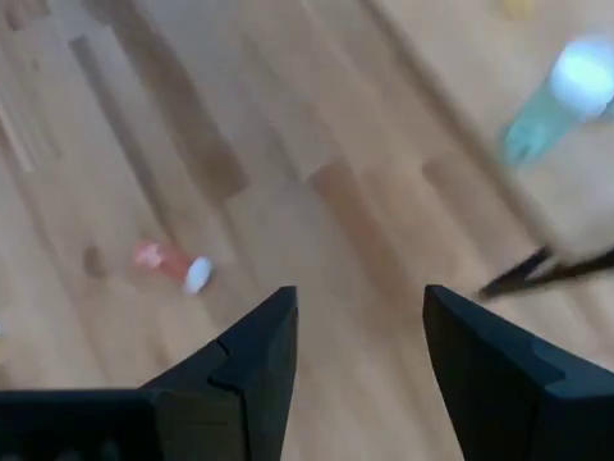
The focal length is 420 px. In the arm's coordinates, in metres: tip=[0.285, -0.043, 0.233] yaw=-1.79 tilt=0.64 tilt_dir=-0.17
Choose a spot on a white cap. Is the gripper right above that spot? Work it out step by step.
White cap: pixel (589, 74)
Where the gripper would land: (351, 335)
Gap right in the image ≈ 0.090 m
Gap up in the image ≈ 0.091 m
Image right, in the arm's axes = (cos(yaw), sin(yaw)) = (cos(-1.79), sin(-1.79)) = (-0.217, -0.976)
Image up, in the arm's axes = (-sin(yaw), cos(yaw)) = (0.976, -0.217)
Move = gap right * image right + gap up * image up = 0.090 * (-0.217, -0.976) + 0.091 * (0.976, -0.217) = (0.069, -0.108) m
Goal = tip + move = (0.285, -0.043) + (0.069, -0.108) = (0.354, -0.151) m
Length of the move = sqrt(0.069^2 + (-0.108)^2) = 0.128 m
Lined up (within 0.02 m)? 0.128 >= 0.02, so no
